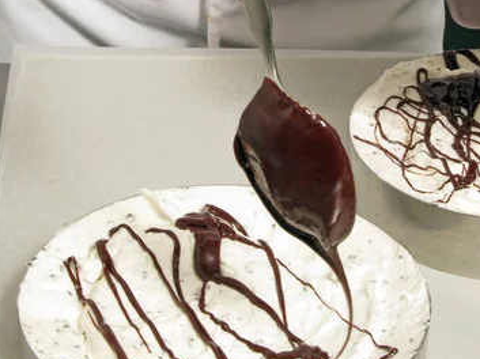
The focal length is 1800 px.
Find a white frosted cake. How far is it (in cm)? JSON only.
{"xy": [219, 313], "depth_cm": 74.9}
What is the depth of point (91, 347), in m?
0.713
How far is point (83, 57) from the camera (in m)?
0.965
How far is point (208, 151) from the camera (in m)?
0.893
